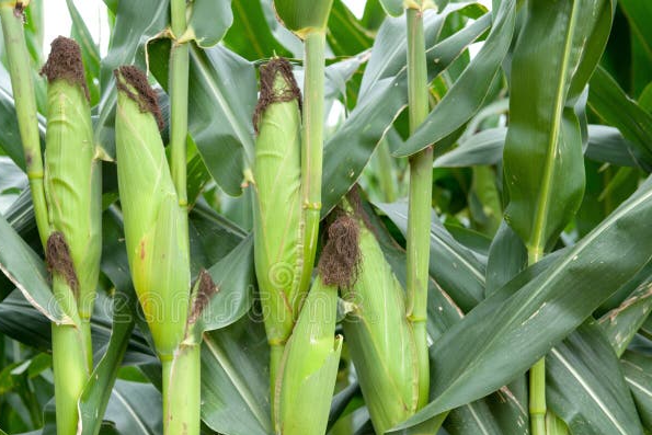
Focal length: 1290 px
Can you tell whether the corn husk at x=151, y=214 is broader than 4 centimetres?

Yes.

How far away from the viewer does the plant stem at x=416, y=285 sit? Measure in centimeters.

About 113.9 centimetres.

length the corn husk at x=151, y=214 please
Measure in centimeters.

About 24.6 centimetres.

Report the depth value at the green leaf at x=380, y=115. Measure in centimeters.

About 117.0 centimetres.

